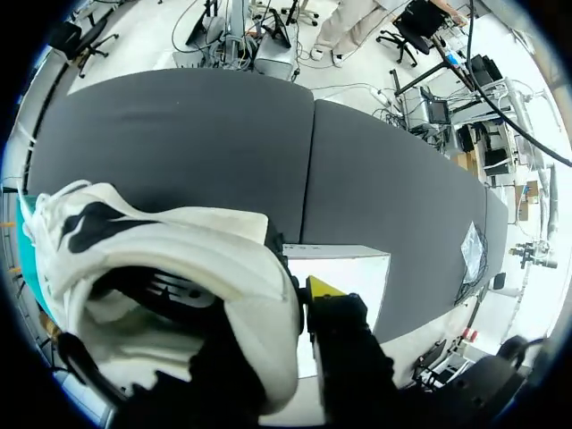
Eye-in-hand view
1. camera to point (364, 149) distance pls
16.9 inches
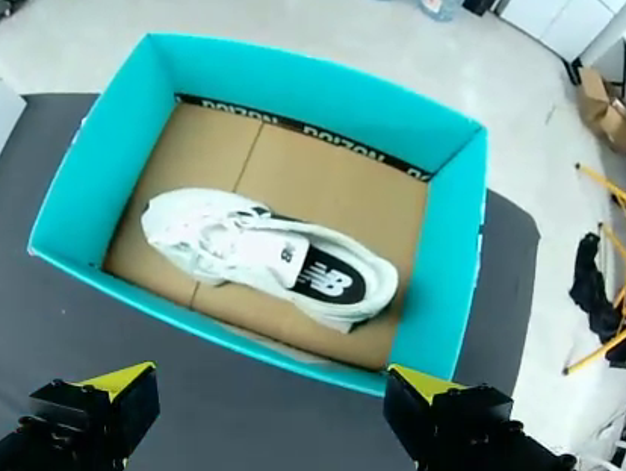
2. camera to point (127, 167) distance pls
14.1 inches
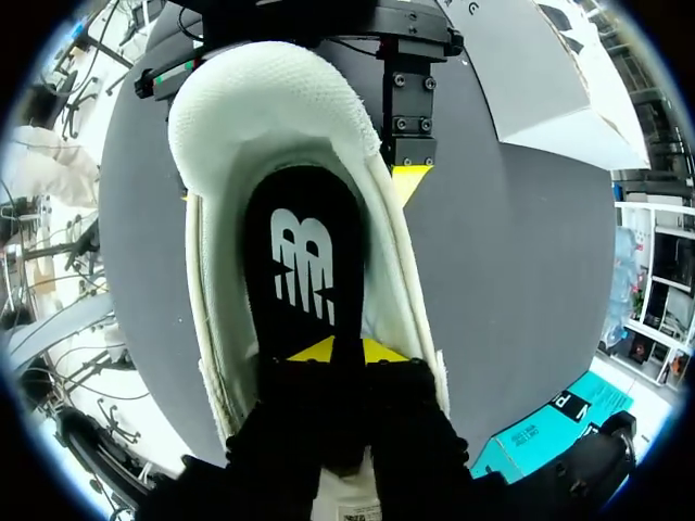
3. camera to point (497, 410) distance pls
7.4 inches
